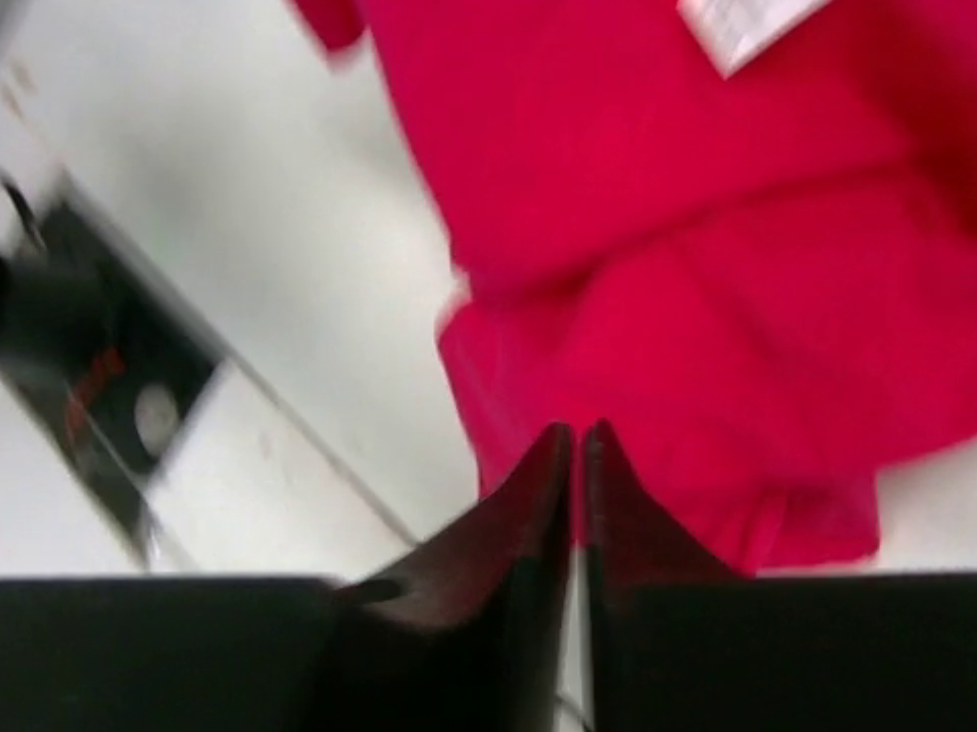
### How far are the gripper fingertips from the cloth at (811, 266)?
Approximately 10.6 cm

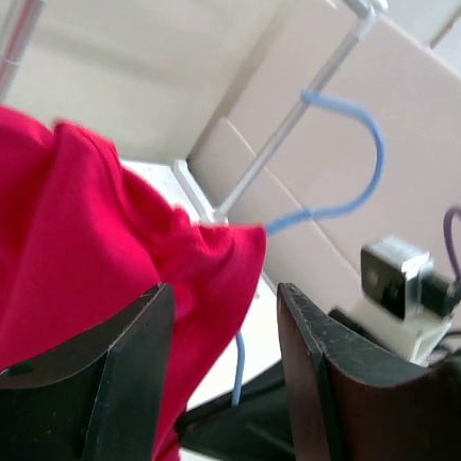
### How far are the gripper fingertips from the cloth at (34, 273)?
Approximately 8.9 cm

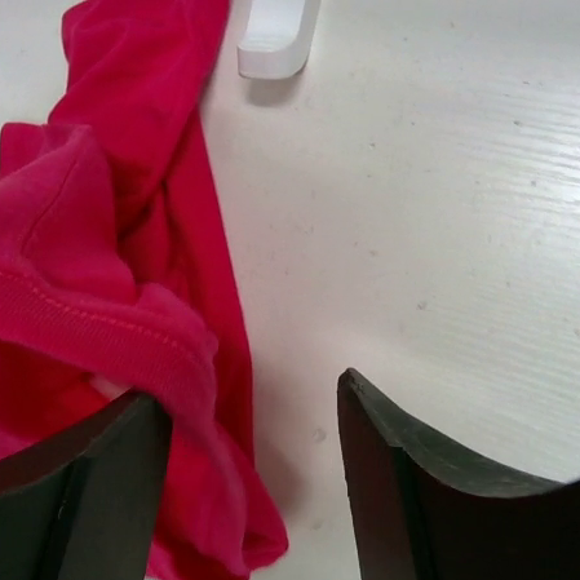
### How far are the gripper fingertips from the cloth at (82, 274)?
Approximately 8.5 cm

